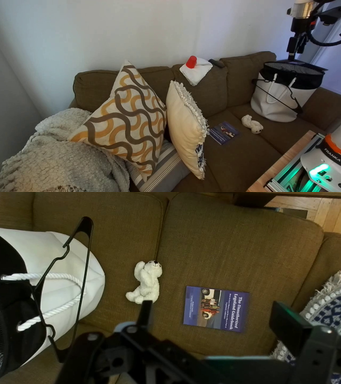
Q: Depth of the white hamper seen at [53, 295] from the viewer in meters?
A: Around 0.613 m.
Q: So which is further, pixel [229, 377] or pixel [317, 329]?
A: Pixel [317, 329], I'd say.
Q: please estimate depth for pixel [127, 192]
Give it in meters.
A: Close to 0.797 m.
